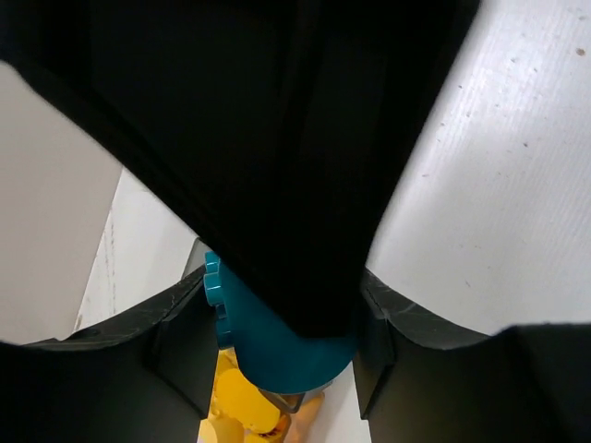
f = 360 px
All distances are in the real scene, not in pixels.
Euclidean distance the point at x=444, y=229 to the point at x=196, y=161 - 26.1 centimetres
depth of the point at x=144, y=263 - 48.0 centimetres
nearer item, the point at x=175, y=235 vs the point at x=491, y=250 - The point at x=491, y=250
